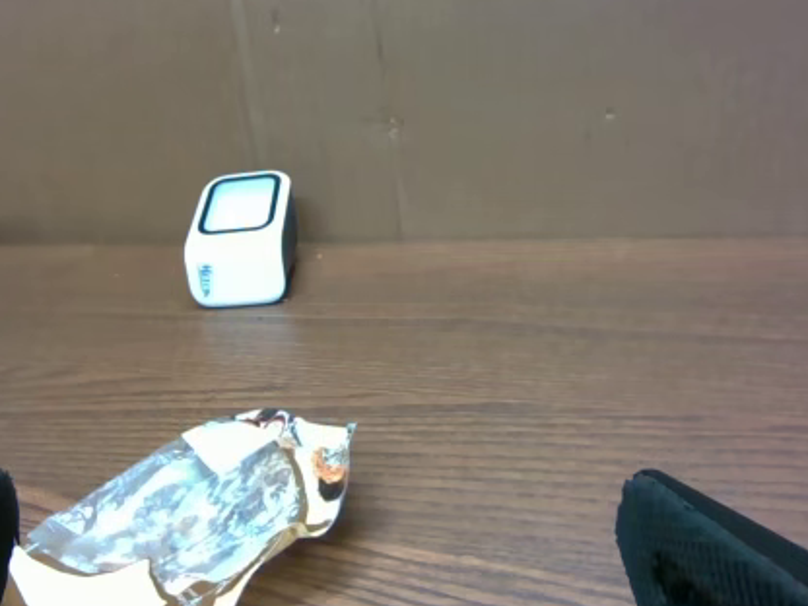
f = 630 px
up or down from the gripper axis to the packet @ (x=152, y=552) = down
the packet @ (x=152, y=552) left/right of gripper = left
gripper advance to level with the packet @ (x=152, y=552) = 136 mm
